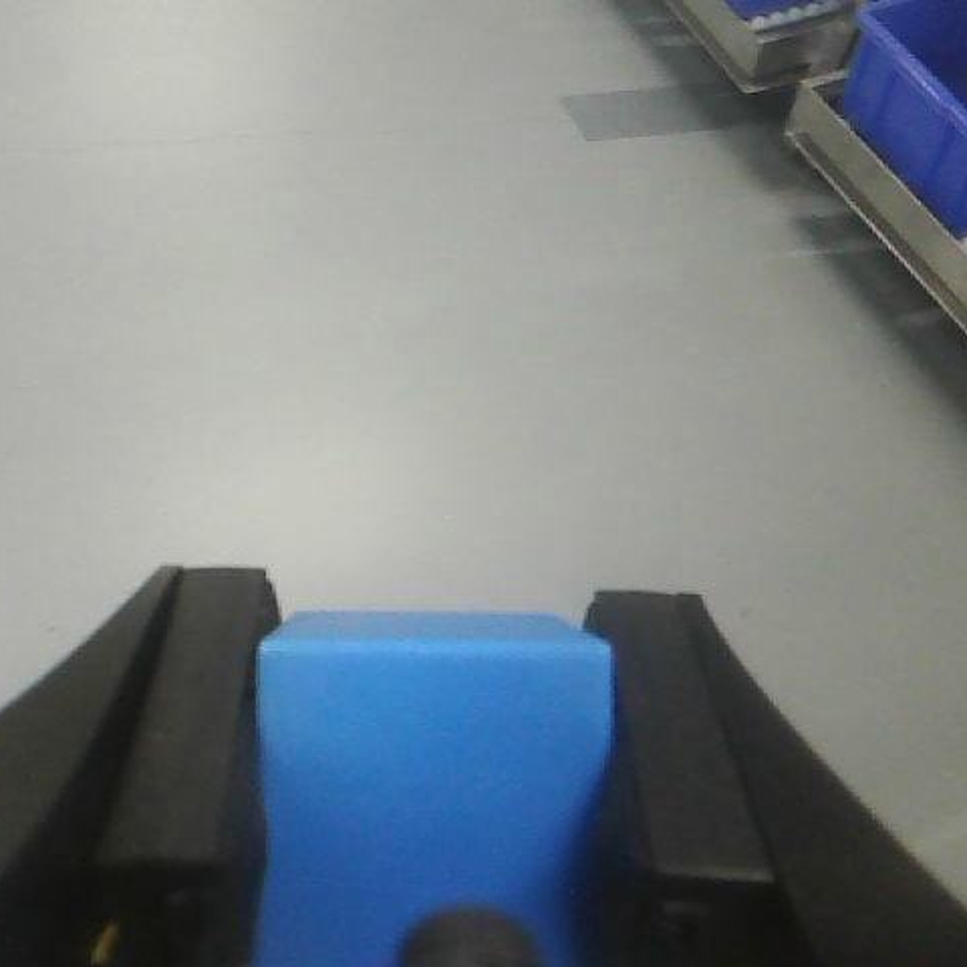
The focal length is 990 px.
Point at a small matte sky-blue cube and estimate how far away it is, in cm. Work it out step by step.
Location: (438, 774)
Opposite edges: (434, 911), (436, 612)
Size in the image = √((436 − 434)² + (911 − 612)²) = 299 px
Real size ≈ 3.0 cm
Distance = focal length × real size / size in the image = 990 × 3.0 / 299 = 9.9 cm
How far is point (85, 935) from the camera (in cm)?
7.8
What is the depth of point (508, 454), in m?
1.330
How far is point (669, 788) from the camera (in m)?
0.084
